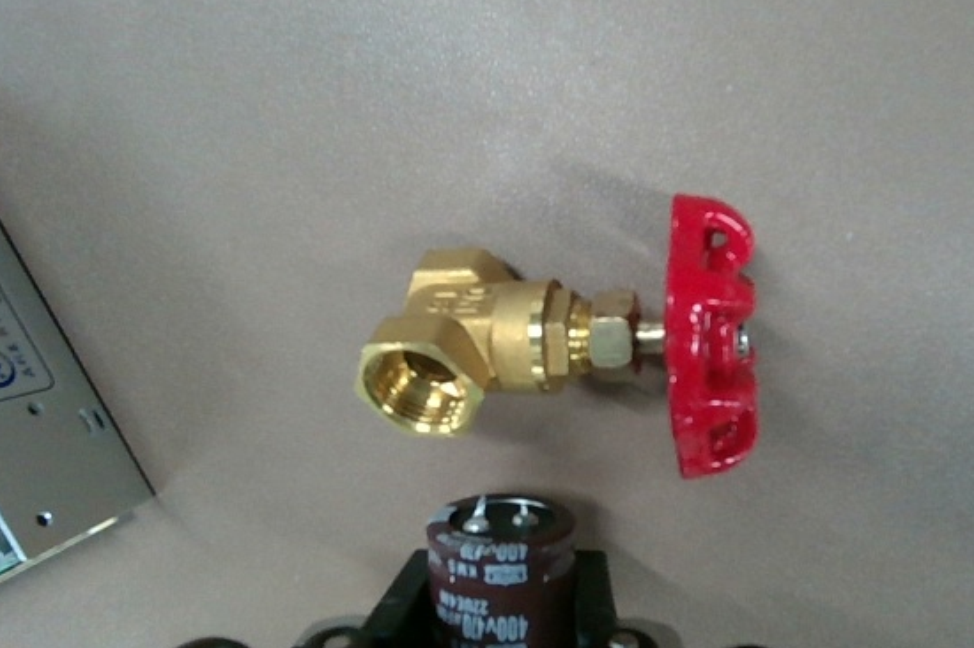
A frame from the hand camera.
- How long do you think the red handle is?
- ~46 millimetres
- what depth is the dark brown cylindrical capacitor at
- ~123 millimetres
